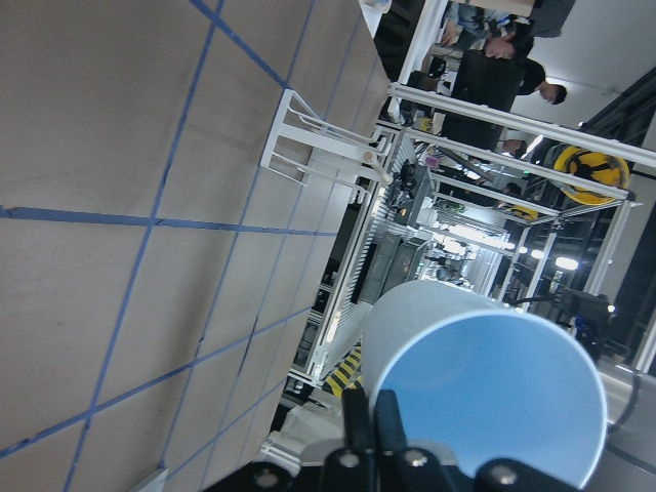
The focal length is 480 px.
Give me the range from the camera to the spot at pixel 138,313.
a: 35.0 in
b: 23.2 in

b

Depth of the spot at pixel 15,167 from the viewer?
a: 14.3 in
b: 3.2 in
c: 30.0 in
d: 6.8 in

a

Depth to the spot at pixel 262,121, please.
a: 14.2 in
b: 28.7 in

b

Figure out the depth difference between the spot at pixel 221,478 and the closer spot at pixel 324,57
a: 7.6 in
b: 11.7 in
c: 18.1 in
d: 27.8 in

b

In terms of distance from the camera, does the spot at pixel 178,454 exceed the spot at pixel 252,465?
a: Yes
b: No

a

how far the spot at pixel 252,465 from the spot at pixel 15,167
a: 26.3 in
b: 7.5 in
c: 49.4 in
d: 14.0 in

d

